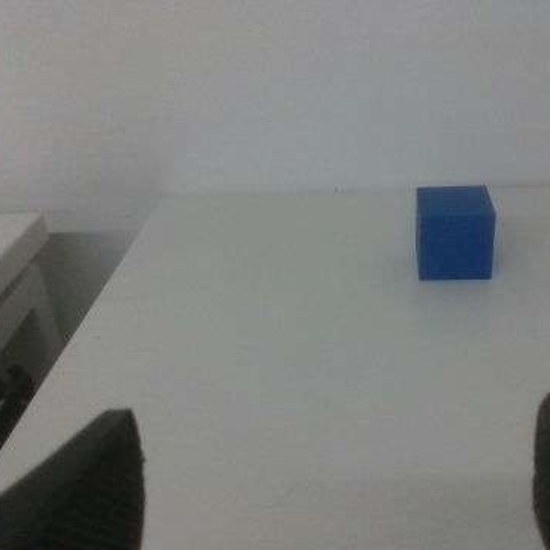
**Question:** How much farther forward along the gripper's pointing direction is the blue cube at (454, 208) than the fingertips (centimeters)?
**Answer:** 34.1 cm

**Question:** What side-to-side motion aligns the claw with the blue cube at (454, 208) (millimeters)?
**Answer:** right 85 mm

